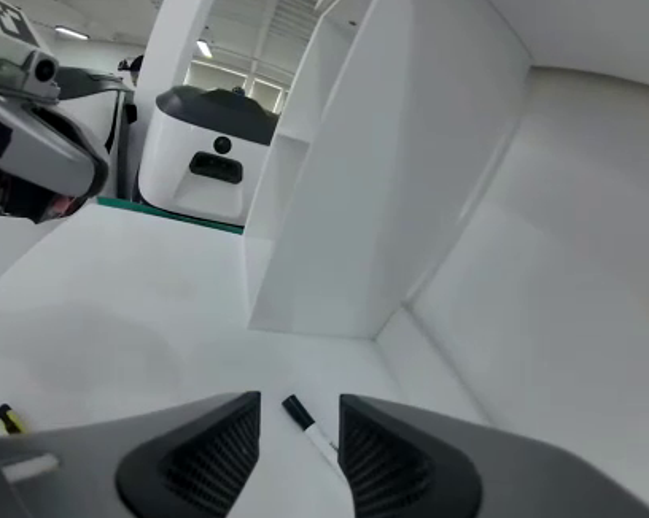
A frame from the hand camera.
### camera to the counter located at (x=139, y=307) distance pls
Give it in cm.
25.7

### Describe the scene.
A gripper with two dark, ridged fingertips reaches over a smooth surface with a pen-like object lying on it. Panels form a corner on the right, and part of a robot is visible at the upper left. Behind them is a room with ceiling lights.

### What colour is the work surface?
The work surface is white.

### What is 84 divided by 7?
84 divided by 7 is 12.

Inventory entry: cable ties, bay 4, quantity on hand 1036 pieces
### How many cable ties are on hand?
There are 1036 pieces on hand.

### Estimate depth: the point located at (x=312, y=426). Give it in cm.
22.5

